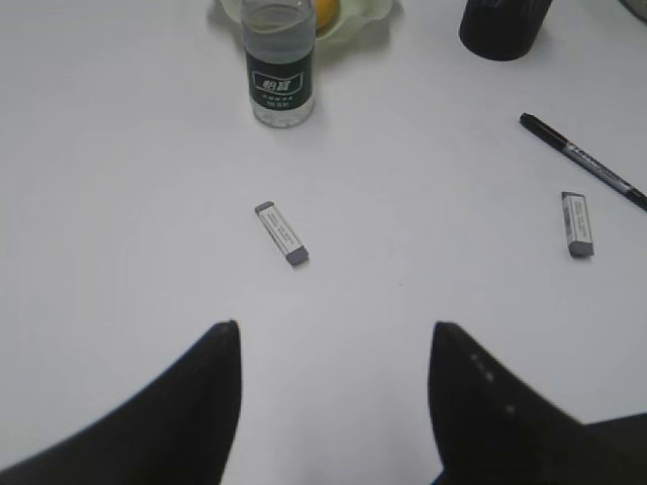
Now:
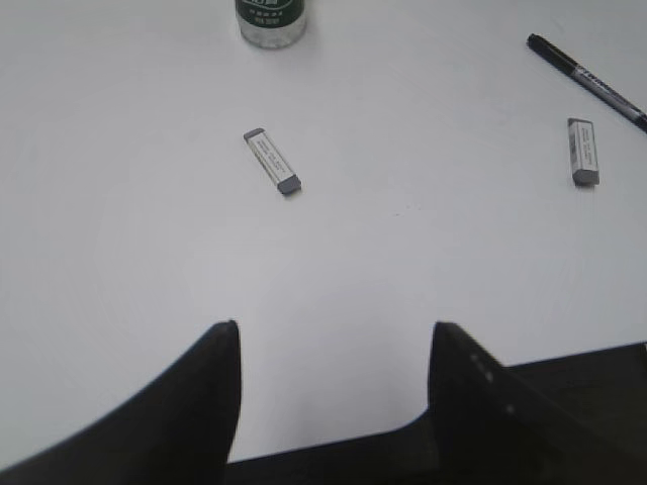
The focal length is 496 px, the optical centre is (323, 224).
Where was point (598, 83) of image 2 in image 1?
[589, 159]
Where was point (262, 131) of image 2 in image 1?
[272, 205]
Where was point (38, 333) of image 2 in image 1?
[53, 402]
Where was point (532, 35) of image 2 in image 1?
[524, 114]
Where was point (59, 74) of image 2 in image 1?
[85, 152]
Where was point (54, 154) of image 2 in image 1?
[76, 226]
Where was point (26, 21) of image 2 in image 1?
[56, 103]
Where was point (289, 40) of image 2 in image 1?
[298, 120]
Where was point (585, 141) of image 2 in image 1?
[579, 214]
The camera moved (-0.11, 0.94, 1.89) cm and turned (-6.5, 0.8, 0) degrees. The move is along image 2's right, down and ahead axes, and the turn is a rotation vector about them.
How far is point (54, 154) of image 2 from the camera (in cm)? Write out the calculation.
Match in image 1: (76, 226)
Lens distortion: small
Without the rotation = (76, 226) rotated by (6.5, -0.8, 0) degrees = (66, 169)
Shift in y = 169 - 154 = 15 px
Pixels from centre = 169 - 224 = -55 px
Depth = (focal length · move down - pixels from centre · move ahead) / shift = (496 · 0.94 - (-55) · 1.89) / 15 = (466.24 - (-103.95)) / 15 = 570.19 / 15 = 38.0 cm
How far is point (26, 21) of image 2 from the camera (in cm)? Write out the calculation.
Match in image 1: (56, 103)
Lens distortion: small
Without the rotation = (56, 103) rotated by (6.5, -0.8, 0) degrees = (37, 40)
Shift in y = 40 - 21 = 19 px
Pixels from centre = 40 - 224 = -184 px
Depth = (focal length · move down - pixels from centre · move ahead) / shift = (496 · 0.94 - (-184) · 1.89) / 19 = (466.24 - (-347.76)) / 19 = 814 / 19 = 42.8 cm
